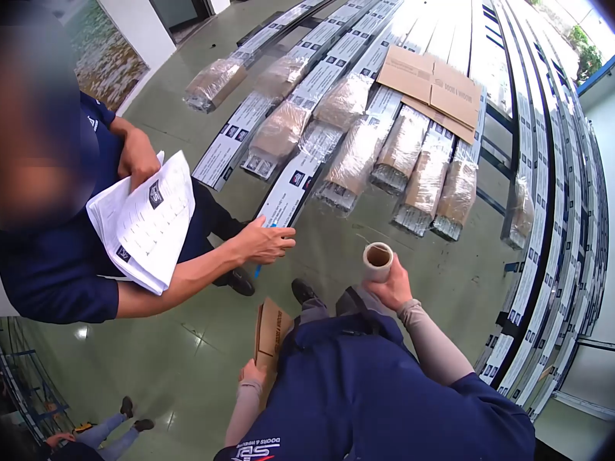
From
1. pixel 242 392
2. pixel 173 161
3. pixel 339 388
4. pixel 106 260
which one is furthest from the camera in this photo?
pixel 242 392

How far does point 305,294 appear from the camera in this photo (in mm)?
1442

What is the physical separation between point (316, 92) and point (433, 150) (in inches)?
16.87

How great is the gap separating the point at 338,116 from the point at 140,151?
1.805 feet

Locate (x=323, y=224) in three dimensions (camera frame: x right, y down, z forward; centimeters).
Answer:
(10.0, -3.8, 150.9)

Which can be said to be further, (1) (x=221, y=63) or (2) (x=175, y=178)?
(1) (x=221, y=63)

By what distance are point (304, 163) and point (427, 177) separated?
14.15 inches

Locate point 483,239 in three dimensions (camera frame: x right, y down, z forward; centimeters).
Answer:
(137.3, 6.5, 146.6)

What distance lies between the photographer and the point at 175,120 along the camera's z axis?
177.3cm

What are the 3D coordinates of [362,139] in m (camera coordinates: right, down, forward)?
(0.158, -0.264, 0.636)

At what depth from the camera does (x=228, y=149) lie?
670mm

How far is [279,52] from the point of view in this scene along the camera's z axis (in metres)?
0.79

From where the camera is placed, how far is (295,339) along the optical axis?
536 millimetres

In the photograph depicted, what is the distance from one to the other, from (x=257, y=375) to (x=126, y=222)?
1.755 feet

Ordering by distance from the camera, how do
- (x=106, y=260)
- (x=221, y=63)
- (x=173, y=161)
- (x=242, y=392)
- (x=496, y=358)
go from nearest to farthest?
(x=106, y=260), (x=173, y=161), (x=242, y=392), (x=496, y=358), (x=221, y=63)

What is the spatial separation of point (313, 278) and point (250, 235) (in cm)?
107.3

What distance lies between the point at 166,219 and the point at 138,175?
4.76 inches

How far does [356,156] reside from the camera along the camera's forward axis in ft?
2.02

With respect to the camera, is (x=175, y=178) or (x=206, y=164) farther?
(x=206, y=164)

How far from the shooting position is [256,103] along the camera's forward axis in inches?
27.35

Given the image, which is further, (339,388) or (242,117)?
(242,117)

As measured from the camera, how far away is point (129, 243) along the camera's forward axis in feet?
1.03

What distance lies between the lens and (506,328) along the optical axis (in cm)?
57.4
